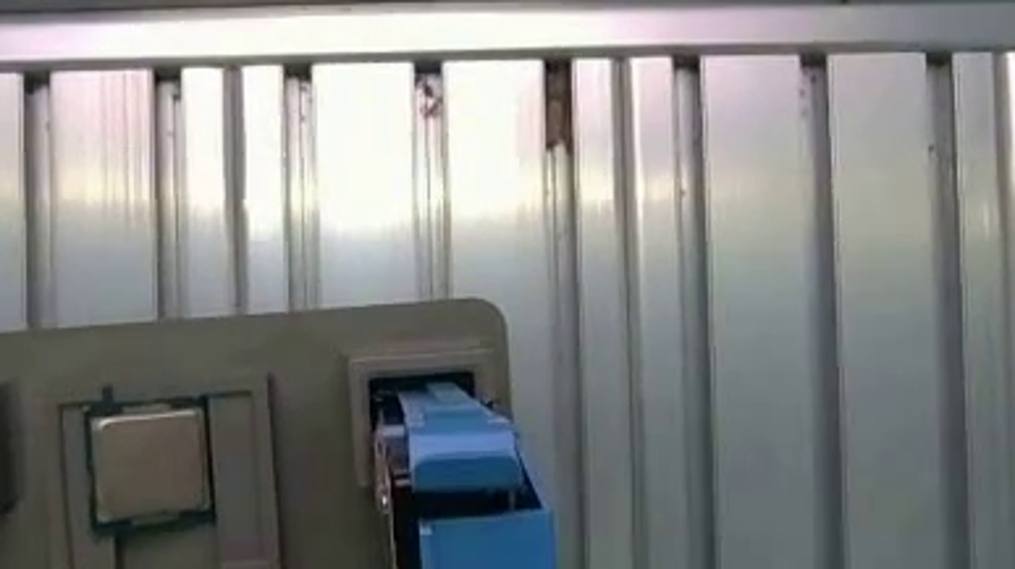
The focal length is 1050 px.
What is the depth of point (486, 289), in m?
0.32
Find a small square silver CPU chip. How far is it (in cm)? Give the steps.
Position in the image: (150, 447)
Opposite edges: (93, 469), (206, 459)
Size in the image = √((206 − 93)² + (469 − 459)²) = 113 px
Physical size ≈ 3.2 cm
Distance from the camera = focal length × physical size / size in the image = 1050 × 3.2 / 113 = 29.7 cm
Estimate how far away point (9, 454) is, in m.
0.30
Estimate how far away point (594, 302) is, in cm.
32.1
